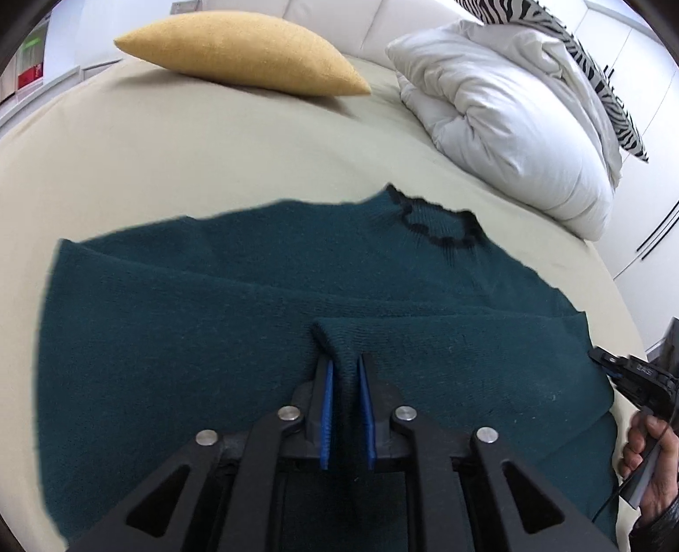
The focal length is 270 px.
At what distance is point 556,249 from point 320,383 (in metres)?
0.46

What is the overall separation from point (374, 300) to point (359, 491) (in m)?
0.10

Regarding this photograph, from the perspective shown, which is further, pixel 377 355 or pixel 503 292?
pixel 503 292

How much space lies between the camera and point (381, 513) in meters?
0.08

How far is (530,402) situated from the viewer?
0.13m

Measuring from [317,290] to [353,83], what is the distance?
346 mm

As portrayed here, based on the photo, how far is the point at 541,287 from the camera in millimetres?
236

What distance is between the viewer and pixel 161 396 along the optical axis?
0.256 ft

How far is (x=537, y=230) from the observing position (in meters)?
0.35

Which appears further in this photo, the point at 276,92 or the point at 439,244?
the point at 276,92

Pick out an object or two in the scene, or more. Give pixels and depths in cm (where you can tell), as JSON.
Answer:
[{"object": "dark teal knit sweater", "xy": [209, 339], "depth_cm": 10.0}, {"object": "white duvet", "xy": [509, 119], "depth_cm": 28.4}, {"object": "mustard cushion", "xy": [245, 53]}, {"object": "zebra-print pillow", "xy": [582, 60]}, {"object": "beige bed", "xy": [166, 154], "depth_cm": 17.0}]

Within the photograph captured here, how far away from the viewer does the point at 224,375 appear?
0.09m

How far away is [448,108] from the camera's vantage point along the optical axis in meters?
0.43

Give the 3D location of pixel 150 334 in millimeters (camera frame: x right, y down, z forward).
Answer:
(-78, 23, 89)

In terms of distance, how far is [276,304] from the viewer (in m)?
0.12

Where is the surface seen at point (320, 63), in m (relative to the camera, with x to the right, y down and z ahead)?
(-0.027, -0.304, 0.297)

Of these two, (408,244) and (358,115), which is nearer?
(408,244)

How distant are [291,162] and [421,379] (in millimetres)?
190
